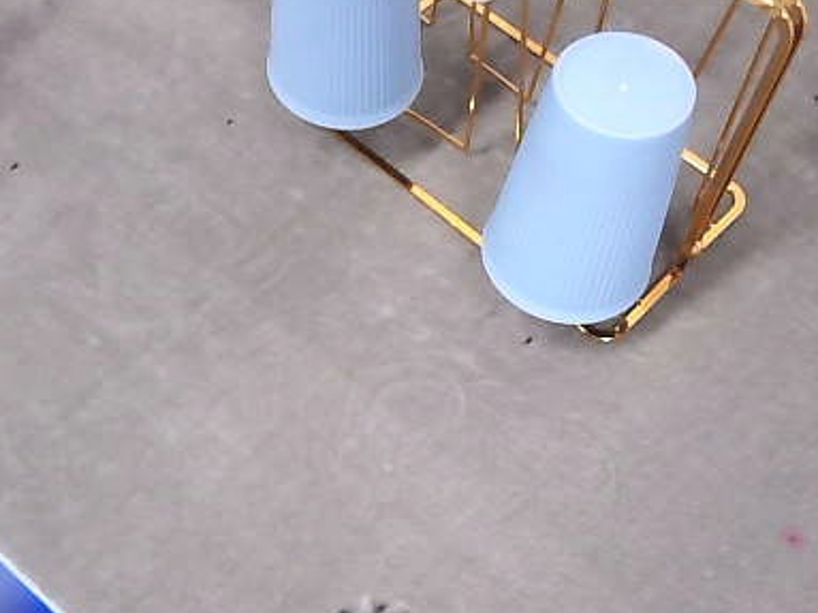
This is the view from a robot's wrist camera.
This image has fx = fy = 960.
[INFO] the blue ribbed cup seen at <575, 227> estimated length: 12.4 centimeters
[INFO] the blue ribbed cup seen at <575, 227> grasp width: 6.7 centimeters
